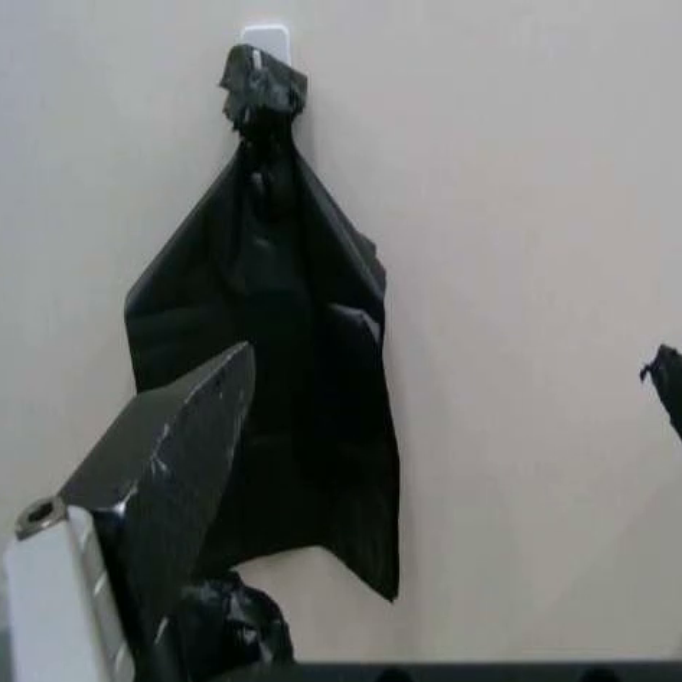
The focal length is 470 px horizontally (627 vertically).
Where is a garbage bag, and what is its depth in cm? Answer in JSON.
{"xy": [267, 267], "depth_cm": 50.0}
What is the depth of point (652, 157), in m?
0.485
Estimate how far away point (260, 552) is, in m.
0.556
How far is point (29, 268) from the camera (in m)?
0.522
